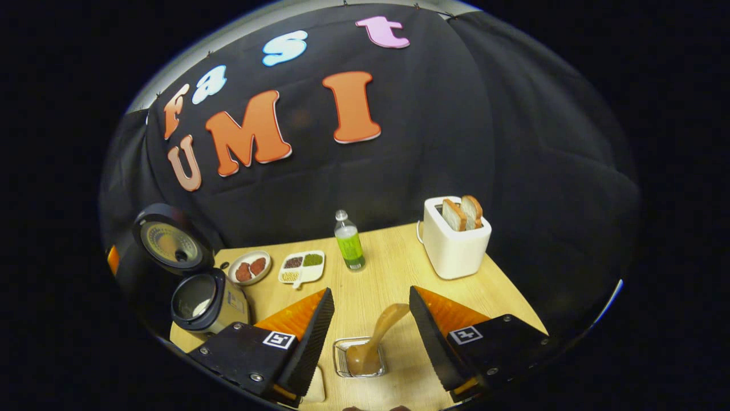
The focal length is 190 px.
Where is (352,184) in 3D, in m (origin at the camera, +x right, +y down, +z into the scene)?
(-0.053, -0.104, 0.659)

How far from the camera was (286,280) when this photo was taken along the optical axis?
0.489 metres

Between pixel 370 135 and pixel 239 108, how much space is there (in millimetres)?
532

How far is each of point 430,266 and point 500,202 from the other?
0.517m

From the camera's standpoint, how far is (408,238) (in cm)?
61.9

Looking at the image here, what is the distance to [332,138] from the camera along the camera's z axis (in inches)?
22.61

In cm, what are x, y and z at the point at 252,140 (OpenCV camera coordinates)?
(-42.5, -29.1, 53.2)

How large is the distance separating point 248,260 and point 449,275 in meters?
0.718

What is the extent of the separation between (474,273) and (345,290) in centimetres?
35.8

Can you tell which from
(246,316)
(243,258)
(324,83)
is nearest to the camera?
(246,316)

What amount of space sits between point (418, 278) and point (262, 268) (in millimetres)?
531

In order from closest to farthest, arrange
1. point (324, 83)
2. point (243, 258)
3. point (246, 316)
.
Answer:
1. point (246, 316)
2. point (324, 83)
3. point (243, 258)

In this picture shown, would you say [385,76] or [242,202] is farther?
[242,202]

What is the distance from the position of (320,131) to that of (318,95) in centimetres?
15.1

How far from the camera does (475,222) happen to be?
363 millimetres

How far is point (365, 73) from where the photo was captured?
461 millimetres

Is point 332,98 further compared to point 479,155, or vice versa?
point 479,155

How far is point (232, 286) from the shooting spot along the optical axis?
344 millimetres

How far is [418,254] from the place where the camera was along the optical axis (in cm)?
53.2

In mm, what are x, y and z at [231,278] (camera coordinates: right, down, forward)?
(-506, 296, 490)

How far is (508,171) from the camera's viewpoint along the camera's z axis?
0.574m

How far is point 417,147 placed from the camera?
1.989 feet

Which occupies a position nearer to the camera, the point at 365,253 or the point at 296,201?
the point at 365,253
